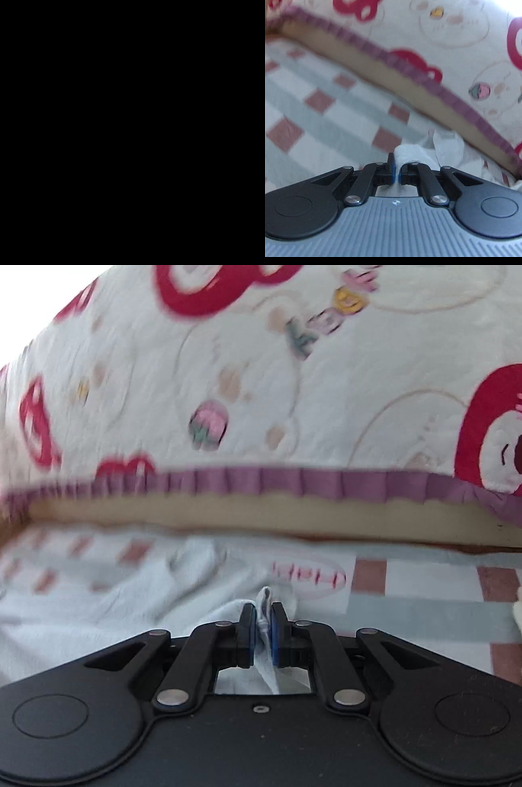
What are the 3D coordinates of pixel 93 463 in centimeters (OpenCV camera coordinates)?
(-34.6, -13.4, 53.7)

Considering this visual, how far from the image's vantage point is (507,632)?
0.239m

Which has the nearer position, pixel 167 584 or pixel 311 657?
pixel 311 657

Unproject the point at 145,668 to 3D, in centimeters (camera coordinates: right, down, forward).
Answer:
(-2.9, 3.6, 6.5)

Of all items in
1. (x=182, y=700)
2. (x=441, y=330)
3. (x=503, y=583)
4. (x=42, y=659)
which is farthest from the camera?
(x=42, y=659)

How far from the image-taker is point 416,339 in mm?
248

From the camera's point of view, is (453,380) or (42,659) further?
(42,659)

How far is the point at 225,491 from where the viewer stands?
1.503ft

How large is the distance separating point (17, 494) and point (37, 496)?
95mm

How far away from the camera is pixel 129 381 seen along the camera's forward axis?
0.408 metres

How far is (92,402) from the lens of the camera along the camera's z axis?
0.456 metres

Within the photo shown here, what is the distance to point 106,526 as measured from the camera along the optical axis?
25.00 inches

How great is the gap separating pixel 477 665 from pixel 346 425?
31.5 centimetres

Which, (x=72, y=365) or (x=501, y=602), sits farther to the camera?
(x=72, y=365)

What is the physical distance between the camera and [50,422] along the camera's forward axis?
0.526m

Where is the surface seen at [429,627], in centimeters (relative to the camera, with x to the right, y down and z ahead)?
(19.1, 11.2, 28.3)

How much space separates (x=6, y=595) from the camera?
1.712 feet

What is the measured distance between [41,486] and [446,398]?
2.985 ft

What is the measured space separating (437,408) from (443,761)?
1.147 feet

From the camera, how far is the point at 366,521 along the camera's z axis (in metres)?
0.405

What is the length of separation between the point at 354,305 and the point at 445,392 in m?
0.141

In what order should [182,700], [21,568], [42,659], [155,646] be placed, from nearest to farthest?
1. [182,700]
2. [155,646]
3. [42,659]
4. [21,568]

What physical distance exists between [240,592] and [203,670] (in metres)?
0.325
